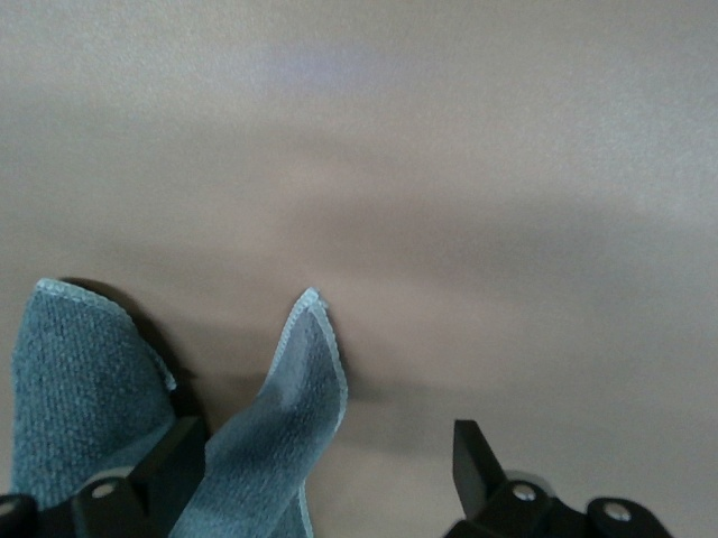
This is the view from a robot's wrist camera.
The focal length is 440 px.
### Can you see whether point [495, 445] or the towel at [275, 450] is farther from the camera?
point [495, 445]

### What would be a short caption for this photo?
Robot gripper with a blue cloth

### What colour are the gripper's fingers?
Black

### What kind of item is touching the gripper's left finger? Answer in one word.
Cloth

